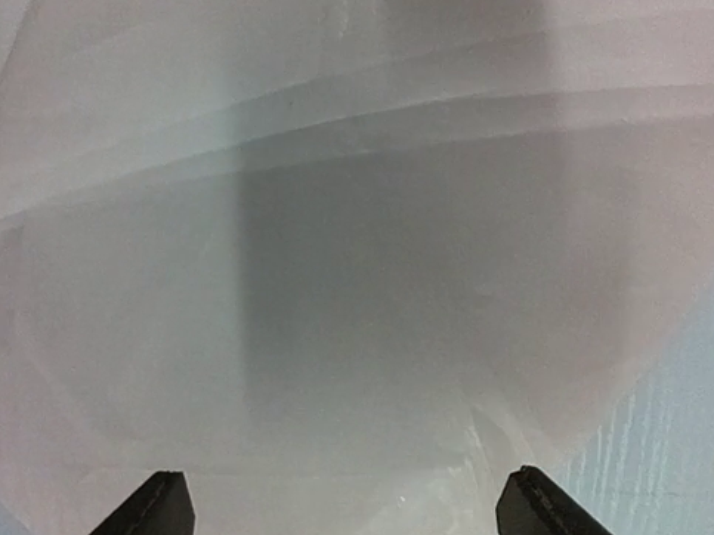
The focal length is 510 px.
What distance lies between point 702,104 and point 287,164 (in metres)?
0.131

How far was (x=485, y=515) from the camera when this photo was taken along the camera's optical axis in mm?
159

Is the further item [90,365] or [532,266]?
[90,365]

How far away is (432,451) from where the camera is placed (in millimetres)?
159

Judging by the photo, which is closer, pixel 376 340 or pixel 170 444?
pixel 376 340

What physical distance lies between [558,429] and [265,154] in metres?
0.128

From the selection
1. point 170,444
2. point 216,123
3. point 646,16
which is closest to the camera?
point 646,16

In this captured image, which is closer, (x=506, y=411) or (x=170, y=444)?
(x=506, y=411)

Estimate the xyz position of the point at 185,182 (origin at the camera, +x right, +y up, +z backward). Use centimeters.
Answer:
(-5.7, 2.8, -16.2)

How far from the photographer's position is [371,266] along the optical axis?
154 mm

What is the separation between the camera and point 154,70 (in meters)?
0.159

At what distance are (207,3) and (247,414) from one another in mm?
143

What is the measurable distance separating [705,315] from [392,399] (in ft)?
0.343

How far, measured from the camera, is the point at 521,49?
0.441ft

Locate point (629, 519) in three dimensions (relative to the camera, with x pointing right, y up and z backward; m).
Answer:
(0.097, -0.090, -0.149)

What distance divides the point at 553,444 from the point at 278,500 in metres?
0.100

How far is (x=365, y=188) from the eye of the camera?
15.0 centimetres

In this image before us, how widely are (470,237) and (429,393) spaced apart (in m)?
0.051

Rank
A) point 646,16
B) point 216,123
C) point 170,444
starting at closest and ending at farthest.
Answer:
1. point 646,16
2. point 216,123
3. point 170,444

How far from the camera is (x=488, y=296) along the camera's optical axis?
0.148 metres

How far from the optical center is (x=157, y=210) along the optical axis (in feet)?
0.546

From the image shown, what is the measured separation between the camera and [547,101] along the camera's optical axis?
0.135 metres

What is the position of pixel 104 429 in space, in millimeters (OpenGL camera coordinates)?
(-105, -69, -188)
